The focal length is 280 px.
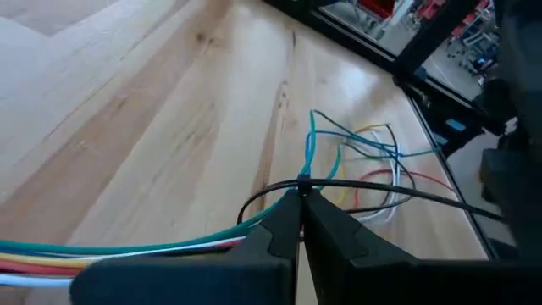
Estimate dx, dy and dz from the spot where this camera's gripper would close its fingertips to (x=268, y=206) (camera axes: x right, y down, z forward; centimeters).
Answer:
(-1.4, 1.5, 7.2)

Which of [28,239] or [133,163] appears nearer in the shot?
[28,239]

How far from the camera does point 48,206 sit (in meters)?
0.124

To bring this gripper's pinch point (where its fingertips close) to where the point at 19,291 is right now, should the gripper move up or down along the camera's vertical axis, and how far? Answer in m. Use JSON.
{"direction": "down", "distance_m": 0.032}

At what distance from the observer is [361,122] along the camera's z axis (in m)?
0.331

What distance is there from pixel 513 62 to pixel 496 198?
6.4 cm

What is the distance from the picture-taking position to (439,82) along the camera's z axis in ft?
1.851

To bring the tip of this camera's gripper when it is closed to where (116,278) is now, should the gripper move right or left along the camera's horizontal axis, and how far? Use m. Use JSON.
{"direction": "left", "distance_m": 0.030}

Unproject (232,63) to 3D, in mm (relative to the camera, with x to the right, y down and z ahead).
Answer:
(-42, -96, 285)

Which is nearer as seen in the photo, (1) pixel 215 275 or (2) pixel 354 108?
(1) pixel 215 275

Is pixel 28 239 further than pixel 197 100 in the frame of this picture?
No

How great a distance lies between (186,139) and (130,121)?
37 millimetres

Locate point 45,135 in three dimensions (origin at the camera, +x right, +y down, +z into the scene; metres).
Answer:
(-0.122, -0.011, 0.145)

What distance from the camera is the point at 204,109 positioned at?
0.217 m

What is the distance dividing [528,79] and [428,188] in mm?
219

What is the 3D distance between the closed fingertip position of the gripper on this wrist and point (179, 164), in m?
0.094

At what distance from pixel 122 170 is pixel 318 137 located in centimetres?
17.2

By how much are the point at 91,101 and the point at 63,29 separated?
8.0 cm

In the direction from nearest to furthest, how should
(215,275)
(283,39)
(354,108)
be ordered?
1. (215,275)
2. (354,108)
3. (283,39)

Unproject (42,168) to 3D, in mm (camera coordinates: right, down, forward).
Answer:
(-114, 6, 134)

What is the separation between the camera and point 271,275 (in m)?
0.035

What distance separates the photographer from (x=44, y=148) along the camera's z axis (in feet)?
0.460

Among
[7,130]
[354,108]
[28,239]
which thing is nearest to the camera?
[28,239]

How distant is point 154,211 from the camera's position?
5.71 inches

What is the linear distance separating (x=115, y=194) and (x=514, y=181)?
0.199 meters

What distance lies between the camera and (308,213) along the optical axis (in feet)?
0.290

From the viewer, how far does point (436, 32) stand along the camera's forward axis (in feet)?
1.561
